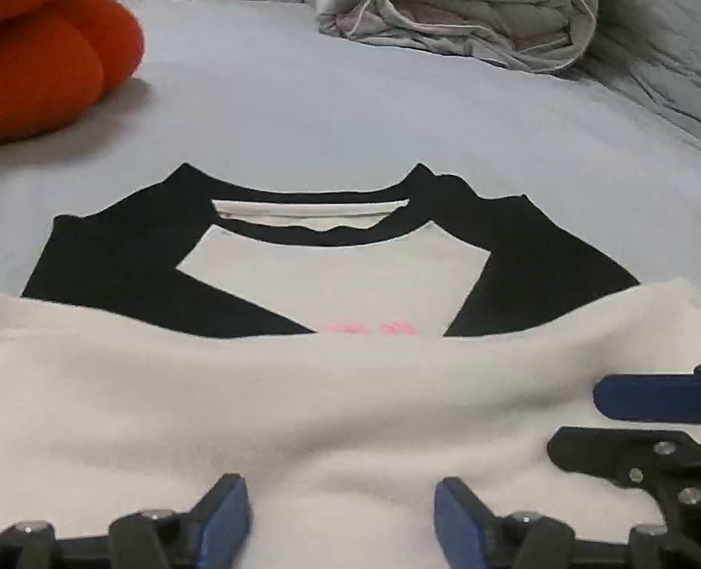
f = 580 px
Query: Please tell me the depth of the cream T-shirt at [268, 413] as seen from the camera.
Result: ~6.7 inches.
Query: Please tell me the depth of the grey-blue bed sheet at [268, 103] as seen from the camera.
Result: ~20.4 inches.
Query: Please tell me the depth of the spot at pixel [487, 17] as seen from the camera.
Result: ~36.8 inches.
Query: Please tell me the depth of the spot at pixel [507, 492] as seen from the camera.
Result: ~6.6 inches.
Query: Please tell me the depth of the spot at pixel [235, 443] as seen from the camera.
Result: ~6.4 inches.
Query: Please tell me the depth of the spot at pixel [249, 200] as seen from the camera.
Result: ~12.8 inches.
